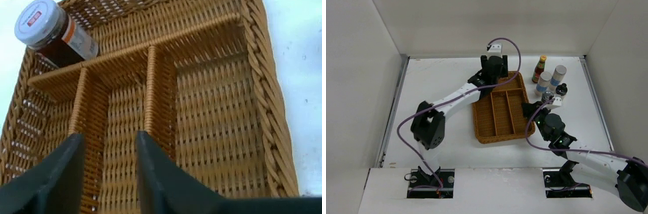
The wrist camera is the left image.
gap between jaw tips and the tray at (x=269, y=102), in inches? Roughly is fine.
6 inches
